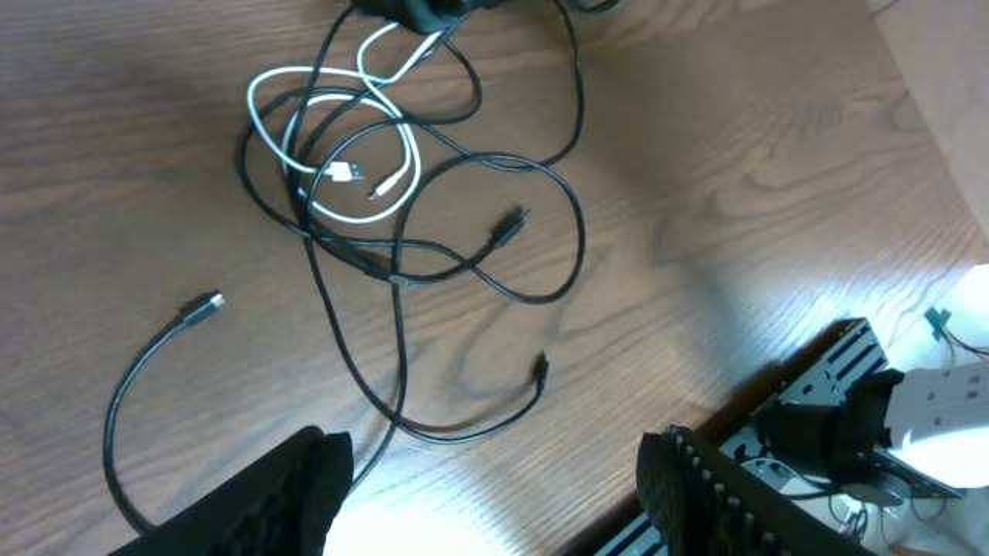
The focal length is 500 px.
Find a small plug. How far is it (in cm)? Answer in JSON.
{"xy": [510, 226], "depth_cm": 43.3}
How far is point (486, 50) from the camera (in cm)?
46.1
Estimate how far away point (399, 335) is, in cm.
38.0
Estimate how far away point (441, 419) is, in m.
0.382
